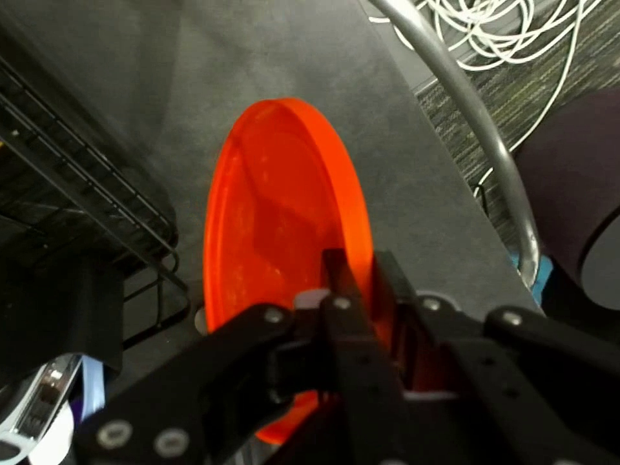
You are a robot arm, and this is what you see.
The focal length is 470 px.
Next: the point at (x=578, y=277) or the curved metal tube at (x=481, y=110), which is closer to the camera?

curved metal tube at (x=481, y=110)

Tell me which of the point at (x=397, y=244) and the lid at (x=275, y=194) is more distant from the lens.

point at (x=397, y=244)

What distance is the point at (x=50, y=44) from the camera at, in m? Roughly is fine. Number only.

0.33

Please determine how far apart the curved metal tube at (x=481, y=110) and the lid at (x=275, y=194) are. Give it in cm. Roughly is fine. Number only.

38

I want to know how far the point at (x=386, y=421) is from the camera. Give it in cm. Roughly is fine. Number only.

8

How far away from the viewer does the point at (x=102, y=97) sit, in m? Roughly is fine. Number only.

0.36

